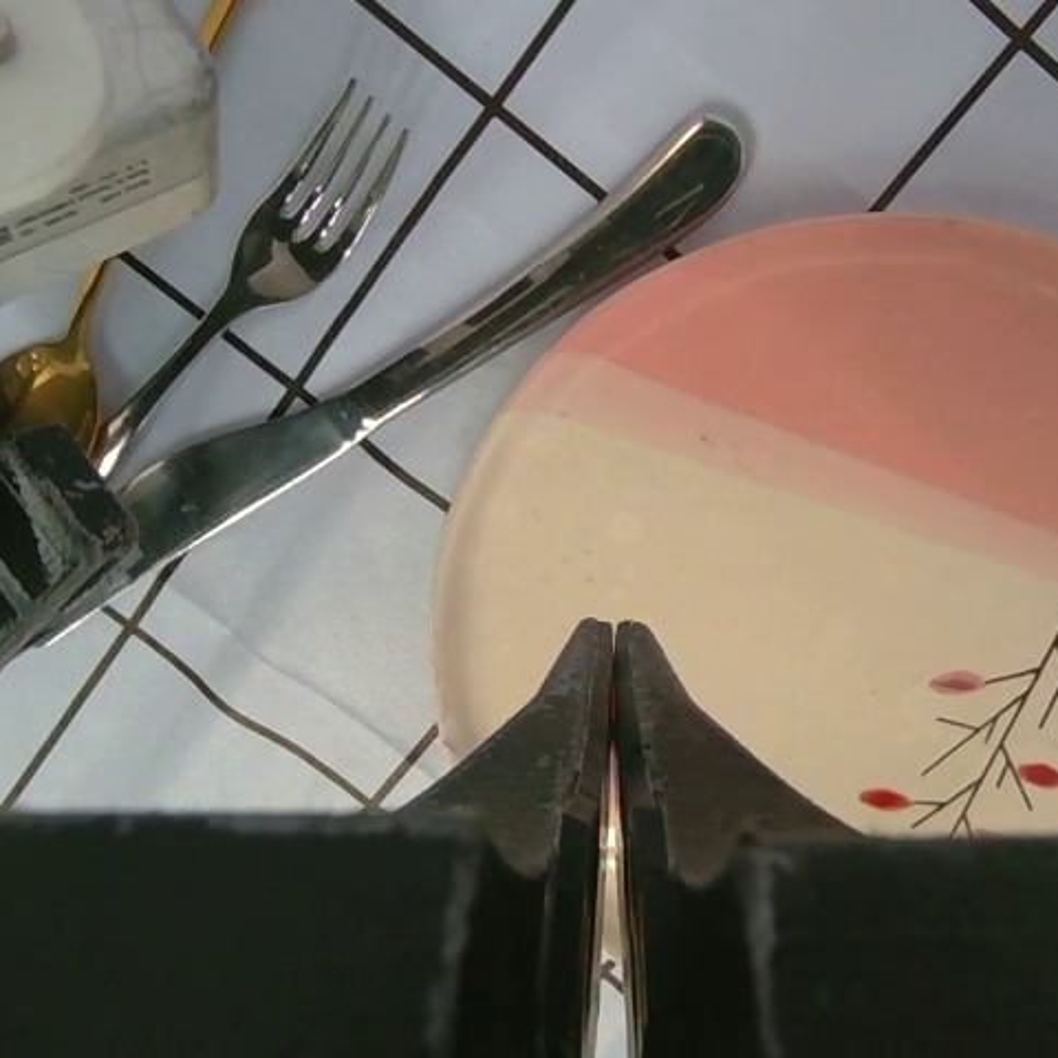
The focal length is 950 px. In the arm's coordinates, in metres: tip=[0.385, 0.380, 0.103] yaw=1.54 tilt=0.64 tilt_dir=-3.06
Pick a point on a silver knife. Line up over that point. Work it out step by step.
Silver knife: at (452, 353)
Going straight down, the gripper lands at: (641, 511)
Offset right in the picture ≈ -0.046 m
Offset up in the picture ≈ 0.037 m
Picture right, in the arm's axes = (cos(yaw), sin(yaw)) = (cos(1.54), sin(1.54)) = (0.031, 1.000)
Picture up, in the arm's axes = (-sin(yaw), cos(yaw)) = (-1.000, 0.031)
Move = offset right × picture right + offset up × picture up = -0.046 × (0.031, 1.000) + 0.037 × (-1.000, 0.031) = (-0.038, -0.045) m
Target = tip + move = (0.385, 0.380) + (-0.038, -0.045) = (0.347, 0.335) m
Length of the move = √((-0.038)² + (-0.045)²) = 0.059 m
Already lined up (within 0.02 m)? 0.059 ≥ 0.02, so no
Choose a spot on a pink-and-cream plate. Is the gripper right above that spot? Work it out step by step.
Pink-and-cream plate: at (915, 508)
Going straight down, the gripper lands at: (641, 511)
Offset right in the picture ≈ 0.065 m
Offset up in the picture ≈ 0.003 m
Picture right, in the arm's axes = (cos(yaw), sin(yaw)) = (cos(1.54), sin(1.54)) = (0.031, 1.000)
Picture up, in the arm's axes = (-sin(yaw), cos(yaw)) = (-1.000, 0.031)
Move = offset right × picture right + offset up × picture up = 0.065 × (0.031, 1.000) + 0.003 × (-1.000, 0.031) = (-0.001, 0.065) m
Target = tip + move = (0.385, 0.380) + (-0.001, 0.065) = (0.384, 0.445) m
Length of the move = √((-0.001)² + 0.065²) = 0.065 m
Lined up (within 0.02 m)? 0.065 ≥ 0.02, so no
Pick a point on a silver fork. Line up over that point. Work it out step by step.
Silver fork: at (309, 210)
Going straight down, the gripper lands at: (641, 511)
Offset right in the picture ≈ -0.080 m
Offset up in the picture ≈ 0.070 m
Picture right, in the arm's axes = (cos(yaw), sin(yaw)) = (cos(1.54), sin(1.54)) = (0.031, 1.000)
Picture up, in the arm's axes = (-sin(yaw), cos(yaw)) = (-1.000, 0.031)
Move = offset right × picture right + offset up × picture up = -0.080 × (0.031, 1.000) + 0.070 × (-1.000, 0.031) = (-0.072, -0.078) m
Target = tip + move = (0.385, 0.380) + (-0.072, -0.078) = (0.313, 0.302) m
Length of the move = √((-0.072)² + (-0.078)²) = 0.106 m
Already lined up (within 0.02 m)? 0.106 ≥ 0.02, so no
